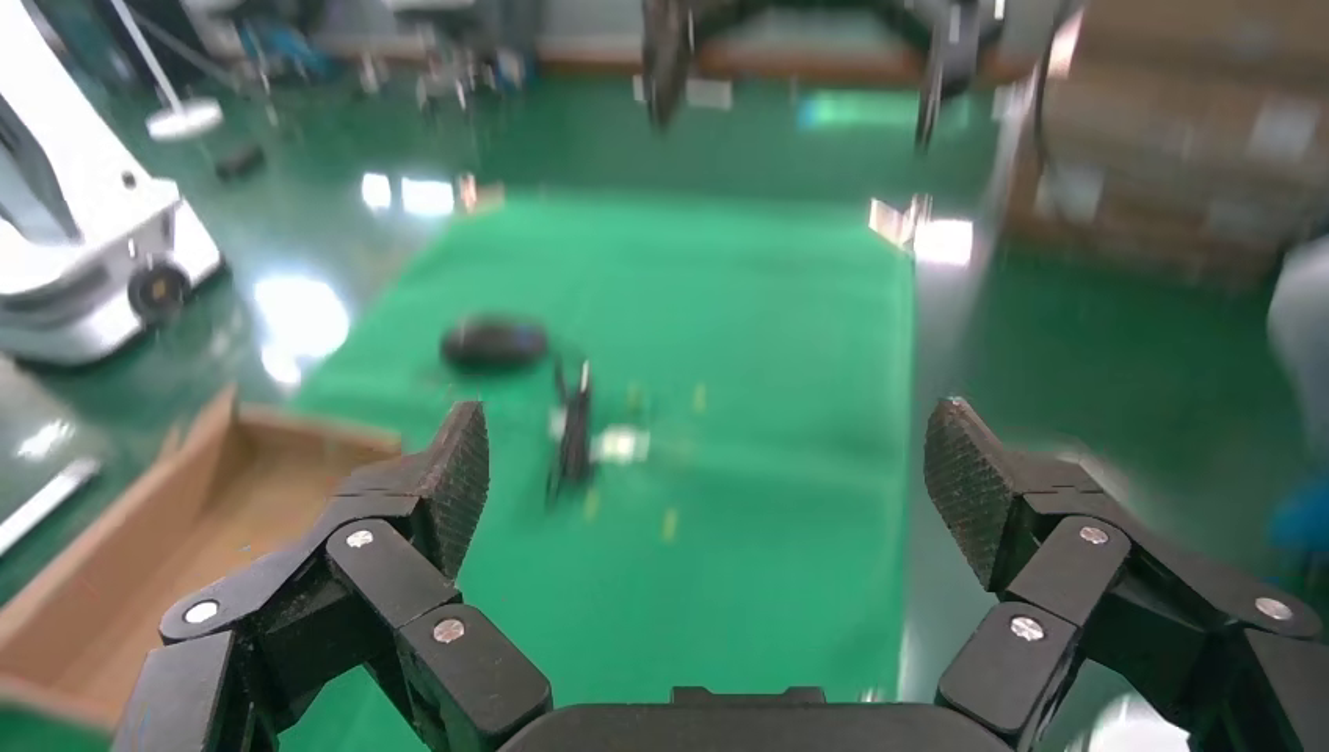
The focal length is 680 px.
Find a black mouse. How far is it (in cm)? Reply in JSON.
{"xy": [486, 343], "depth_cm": 67.4}
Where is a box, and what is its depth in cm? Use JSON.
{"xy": [228, 497], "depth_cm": 58.1}
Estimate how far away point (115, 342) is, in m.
1.989
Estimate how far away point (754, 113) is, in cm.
285.6
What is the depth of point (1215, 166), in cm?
151.3
